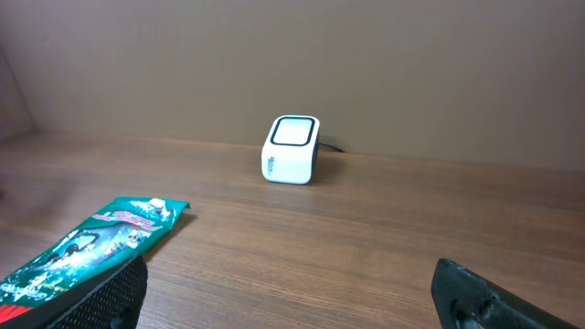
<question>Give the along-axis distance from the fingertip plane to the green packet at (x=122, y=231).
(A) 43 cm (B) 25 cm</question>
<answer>(B) 25 cm</answer>
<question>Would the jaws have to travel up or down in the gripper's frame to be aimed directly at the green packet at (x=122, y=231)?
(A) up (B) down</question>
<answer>(B) down</answer>
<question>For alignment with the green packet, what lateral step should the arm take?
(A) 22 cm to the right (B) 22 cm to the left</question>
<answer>(B) 22 cm to the left</answer>
